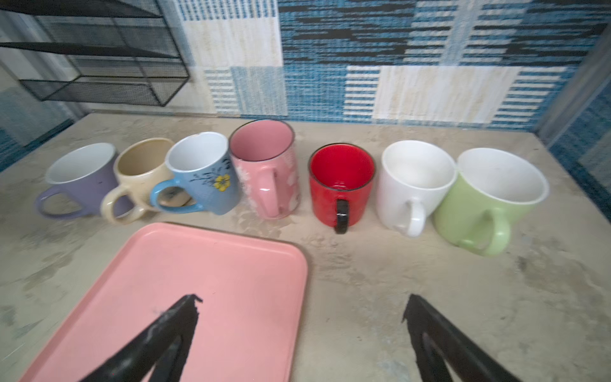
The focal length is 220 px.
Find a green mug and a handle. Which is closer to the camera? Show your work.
Green mug: pixel (499, 187), depth ≈ 26.7 cm
Handle: pixel (54, 190), depth ≈ 30.4 cm
Depths: 26.7 < 30.4
Closer to the camera: green mug
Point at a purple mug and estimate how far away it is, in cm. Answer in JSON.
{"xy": [79, 163], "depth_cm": 34.9}
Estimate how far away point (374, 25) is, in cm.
40.3
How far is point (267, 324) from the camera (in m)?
0.24
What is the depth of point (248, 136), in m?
0.30
